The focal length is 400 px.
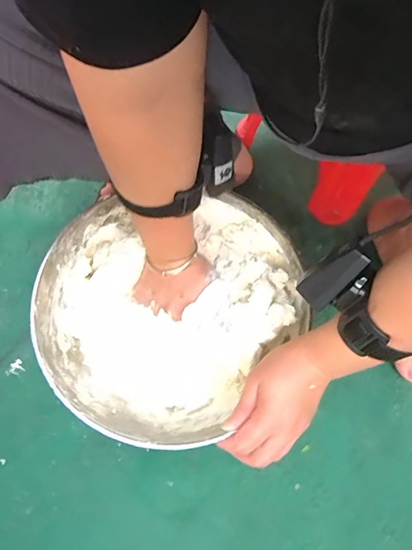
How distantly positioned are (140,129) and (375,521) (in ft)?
1.54

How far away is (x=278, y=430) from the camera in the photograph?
14.56 inches

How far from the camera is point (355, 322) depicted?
31.7cm

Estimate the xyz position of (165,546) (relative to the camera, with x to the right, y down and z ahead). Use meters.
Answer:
(-0.044, 0.292, 0.429)

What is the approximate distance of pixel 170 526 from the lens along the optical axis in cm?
43.7

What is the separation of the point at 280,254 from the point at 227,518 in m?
0.31

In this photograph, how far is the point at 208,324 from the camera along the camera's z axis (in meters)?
0.43

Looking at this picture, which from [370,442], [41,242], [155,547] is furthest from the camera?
[41,242]

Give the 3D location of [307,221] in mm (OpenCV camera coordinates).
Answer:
(152, -80, 596)

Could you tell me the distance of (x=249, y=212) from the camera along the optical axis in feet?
1.66

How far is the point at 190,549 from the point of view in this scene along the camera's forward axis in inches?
16.94

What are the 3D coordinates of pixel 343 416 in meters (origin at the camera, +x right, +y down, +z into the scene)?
(0.169, 0.174, 0.489)

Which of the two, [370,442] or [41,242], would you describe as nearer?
[370,442]

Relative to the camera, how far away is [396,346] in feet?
1.01

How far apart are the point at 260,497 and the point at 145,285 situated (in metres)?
0.27

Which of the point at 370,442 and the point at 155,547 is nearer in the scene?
the point at 155,547

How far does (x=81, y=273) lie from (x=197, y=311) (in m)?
0.17

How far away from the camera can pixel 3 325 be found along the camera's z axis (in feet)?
1.70

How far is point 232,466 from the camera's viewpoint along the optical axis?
463 mm

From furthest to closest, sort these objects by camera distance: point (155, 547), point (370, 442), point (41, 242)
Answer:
point (41, 242) → point (370, 442) → point (155, 547)

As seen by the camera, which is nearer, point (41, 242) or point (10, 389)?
point (10, 389)

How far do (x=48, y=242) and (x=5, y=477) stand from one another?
30.3 cm

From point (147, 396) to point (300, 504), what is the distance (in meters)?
0.21
